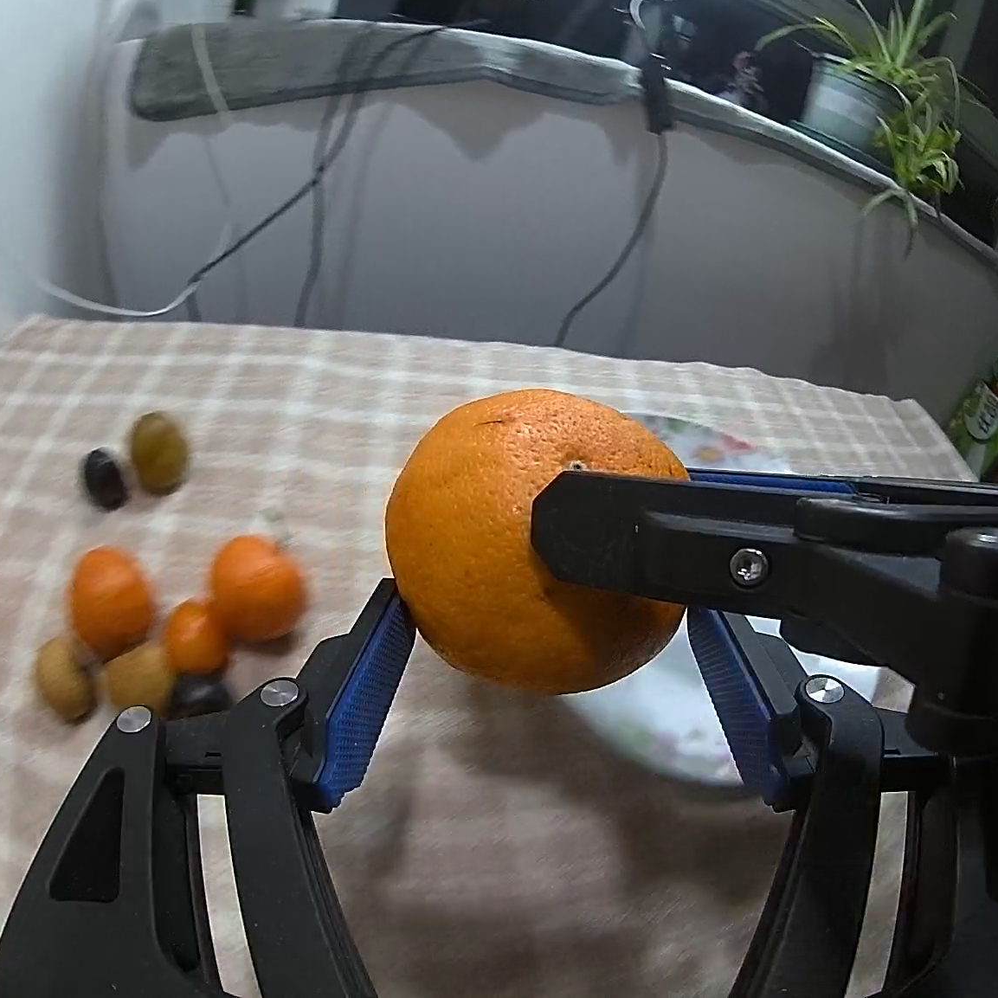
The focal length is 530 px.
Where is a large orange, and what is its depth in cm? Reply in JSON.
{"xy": [483, 597], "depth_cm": 9.7}
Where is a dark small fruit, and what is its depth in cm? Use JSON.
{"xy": [199, 695], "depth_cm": 12.6}
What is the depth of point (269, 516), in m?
0.205
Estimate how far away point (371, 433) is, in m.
0.258
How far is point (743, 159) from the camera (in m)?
0.427
